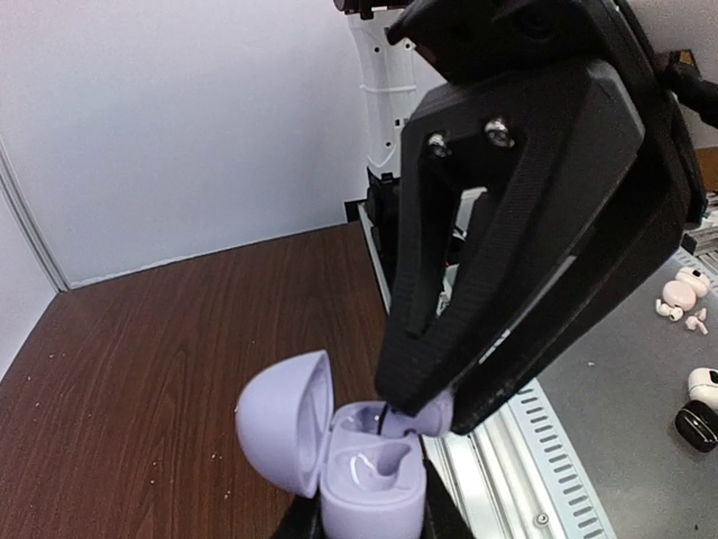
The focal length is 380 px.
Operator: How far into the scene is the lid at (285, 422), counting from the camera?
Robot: That's 61 millimetres.
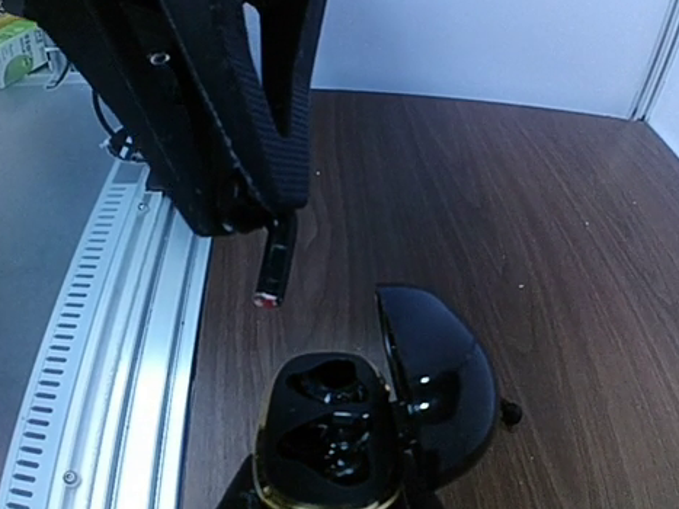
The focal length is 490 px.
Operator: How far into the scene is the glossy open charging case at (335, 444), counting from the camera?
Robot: That's 76 millimetres.
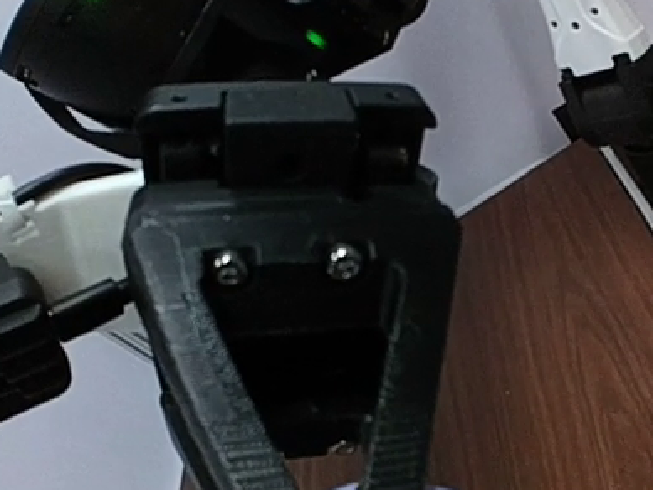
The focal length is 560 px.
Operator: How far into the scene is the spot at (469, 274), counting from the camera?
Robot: That's 580 millimetres.
